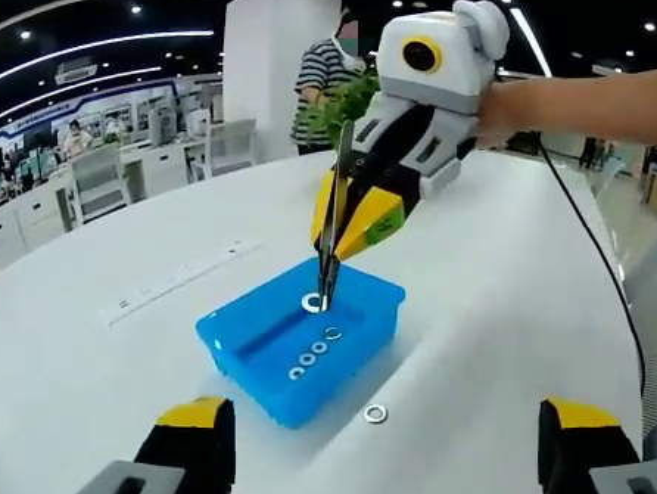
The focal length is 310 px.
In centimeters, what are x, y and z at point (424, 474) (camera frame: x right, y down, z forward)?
(6.0, 15.9, 16.8)

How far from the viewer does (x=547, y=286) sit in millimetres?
361

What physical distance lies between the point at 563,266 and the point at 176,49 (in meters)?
5.960

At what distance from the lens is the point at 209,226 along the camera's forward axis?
615 mm

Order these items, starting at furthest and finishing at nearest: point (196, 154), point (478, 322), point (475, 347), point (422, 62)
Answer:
point (196, 154)
point (478, 322)
point (475, 347)
point (422, 62)

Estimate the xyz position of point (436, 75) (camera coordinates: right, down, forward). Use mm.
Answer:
(64, -111, 170)

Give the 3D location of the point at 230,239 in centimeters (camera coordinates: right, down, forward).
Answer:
(-17.9, -1.5, 54.7)

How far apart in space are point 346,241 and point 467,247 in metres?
0.380

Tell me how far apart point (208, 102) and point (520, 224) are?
5.490m

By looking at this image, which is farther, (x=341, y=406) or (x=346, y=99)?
(x=346, y=99)

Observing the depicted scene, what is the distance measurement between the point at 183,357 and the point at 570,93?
44.7cm

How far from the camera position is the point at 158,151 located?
220.6 cm

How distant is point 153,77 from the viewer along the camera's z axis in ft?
13.892

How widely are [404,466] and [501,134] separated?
0.274m

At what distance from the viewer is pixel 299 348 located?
29.5 centimetres

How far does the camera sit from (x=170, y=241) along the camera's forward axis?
561mm

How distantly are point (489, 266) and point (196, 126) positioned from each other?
11.371ft

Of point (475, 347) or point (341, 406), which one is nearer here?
point (341, 406)

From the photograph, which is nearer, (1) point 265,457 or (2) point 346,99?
(1) point 265,457

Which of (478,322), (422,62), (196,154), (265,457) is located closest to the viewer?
(422,62)

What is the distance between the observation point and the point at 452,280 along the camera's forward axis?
15.52 inches

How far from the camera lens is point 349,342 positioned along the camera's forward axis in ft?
0.784

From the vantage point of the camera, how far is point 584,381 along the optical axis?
206 mm
